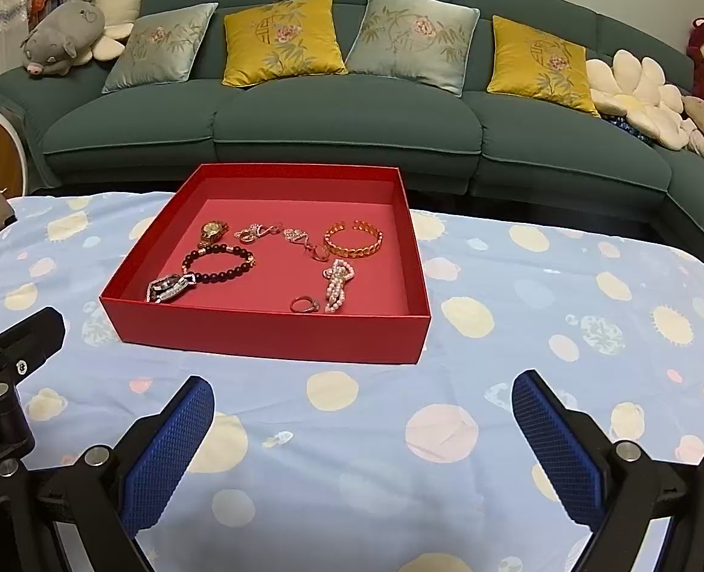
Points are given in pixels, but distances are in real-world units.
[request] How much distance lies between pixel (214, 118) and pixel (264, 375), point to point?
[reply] Somewhere around 33.9 in.
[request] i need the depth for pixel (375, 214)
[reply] Pixel (375, 214) sits about 16.7 in away.
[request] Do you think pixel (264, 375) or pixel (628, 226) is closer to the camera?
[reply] It's pixel (264, 375).
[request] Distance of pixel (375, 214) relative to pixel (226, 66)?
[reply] That's roughly 42.2 in.
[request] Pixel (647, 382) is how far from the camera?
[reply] Looks like 9.6 in.
